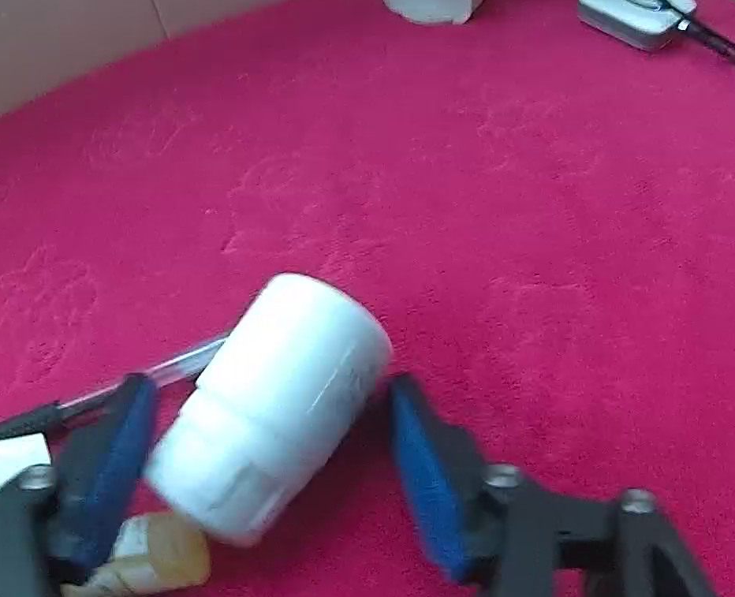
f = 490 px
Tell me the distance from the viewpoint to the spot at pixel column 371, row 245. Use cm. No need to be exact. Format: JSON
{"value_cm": 16}
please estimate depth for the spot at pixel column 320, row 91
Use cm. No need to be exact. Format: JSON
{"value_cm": 22}
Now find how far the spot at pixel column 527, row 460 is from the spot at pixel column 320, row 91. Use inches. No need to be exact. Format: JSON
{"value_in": 7}
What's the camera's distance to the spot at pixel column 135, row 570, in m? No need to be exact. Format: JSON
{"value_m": 0.09}
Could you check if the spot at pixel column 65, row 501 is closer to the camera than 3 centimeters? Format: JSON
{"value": false}
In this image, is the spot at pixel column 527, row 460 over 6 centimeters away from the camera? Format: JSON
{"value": true}
